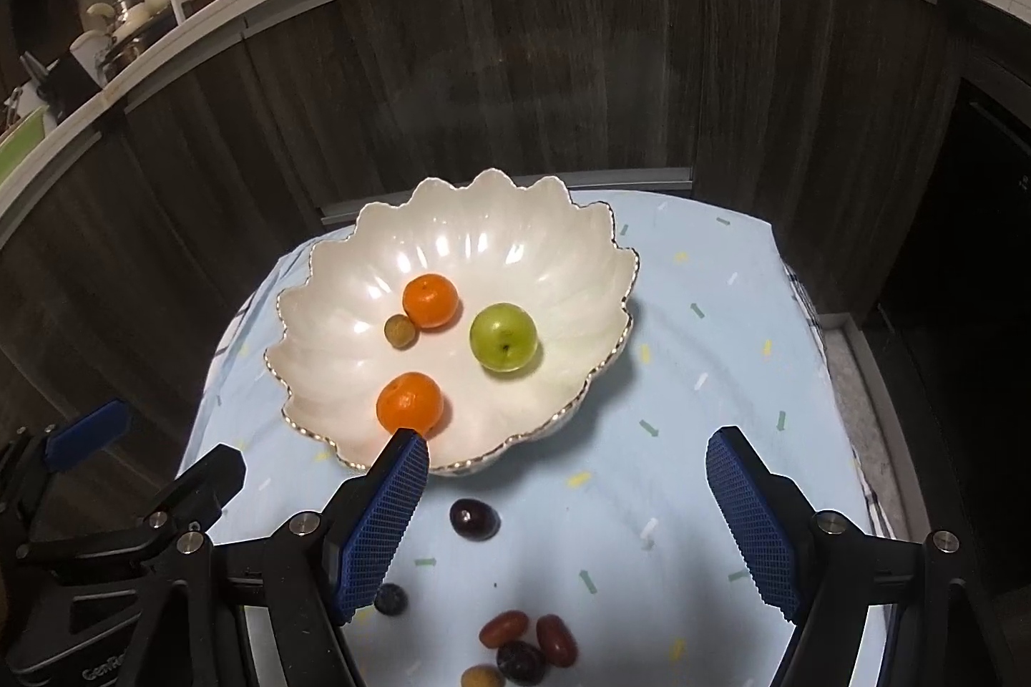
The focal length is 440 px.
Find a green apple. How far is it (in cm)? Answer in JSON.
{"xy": [502, 333], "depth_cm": 29.3}
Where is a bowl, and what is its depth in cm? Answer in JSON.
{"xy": [506, 242], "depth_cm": 39.3}
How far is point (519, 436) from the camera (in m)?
0.233
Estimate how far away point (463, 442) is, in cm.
28.1
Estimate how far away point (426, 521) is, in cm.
25.6
